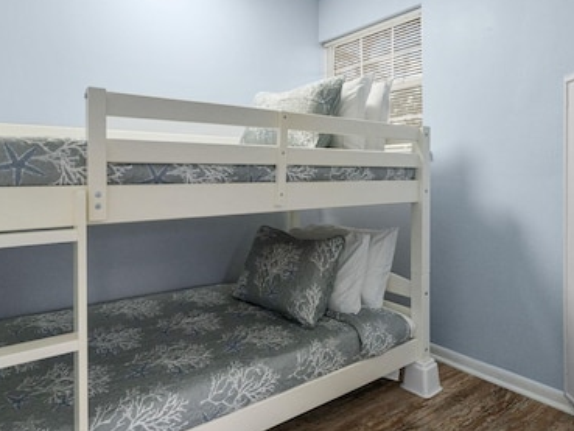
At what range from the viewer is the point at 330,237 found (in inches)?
86.1

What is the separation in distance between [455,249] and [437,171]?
0.45 metres

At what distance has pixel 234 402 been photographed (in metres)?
1.45

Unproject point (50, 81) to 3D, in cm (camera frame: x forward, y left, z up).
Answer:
(204, 123, 70)

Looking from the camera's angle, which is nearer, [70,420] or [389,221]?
[70,420]

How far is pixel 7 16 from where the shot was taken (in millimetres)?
1889

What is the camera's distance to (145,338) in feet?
5.77

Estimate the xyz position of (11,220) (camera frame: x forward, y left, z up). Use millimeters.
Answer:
(995, 676, -8)

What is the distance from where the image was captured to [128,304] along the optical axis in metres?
2.20

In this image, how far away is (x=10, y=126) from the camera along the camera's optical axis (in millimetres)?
1871

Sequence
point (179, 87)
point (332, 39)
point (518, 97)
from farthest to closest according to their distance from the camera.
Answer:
1. point (332, 39)
2. point (179, 87)
3. point (518, 97)

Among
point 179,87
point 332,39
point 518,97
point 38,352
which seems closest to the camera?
point 38,352

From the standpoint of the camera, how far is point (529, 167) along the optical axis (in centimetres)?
206

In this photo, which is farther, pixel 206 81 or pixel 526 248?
pixel 206 81

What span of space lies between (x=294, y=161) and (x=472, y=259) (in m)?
1.35

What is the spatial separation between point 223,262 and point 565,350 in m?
1.85

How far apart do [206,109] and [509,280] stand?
178 cm

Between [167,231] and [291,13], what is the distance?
6.13 feet

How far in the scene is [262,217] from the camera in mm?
2918

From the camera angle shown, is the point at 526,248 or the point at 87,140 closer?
the point at 87,140

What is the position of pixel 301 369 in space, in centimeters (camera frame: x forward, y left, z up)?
(165, -5, -57)

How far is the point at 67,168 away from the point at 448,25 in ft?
7.23

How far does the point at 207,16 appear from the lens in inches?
101
